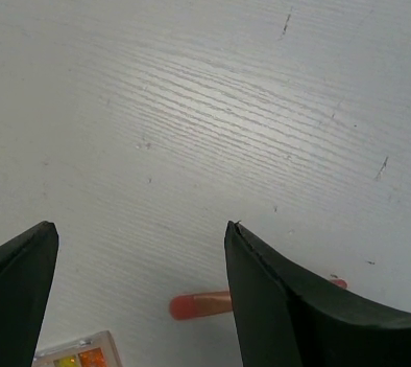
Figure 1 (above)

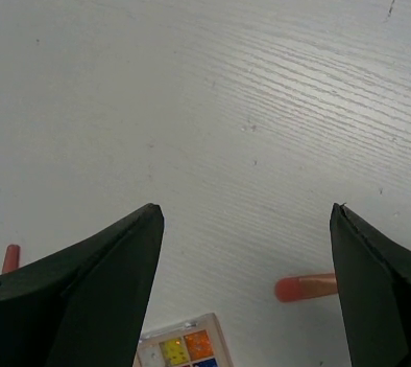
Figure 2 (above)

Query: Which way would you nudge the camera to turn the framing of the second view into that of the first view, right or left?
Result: right
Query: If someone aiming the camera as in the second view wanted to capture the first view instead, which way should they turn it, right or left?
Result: right
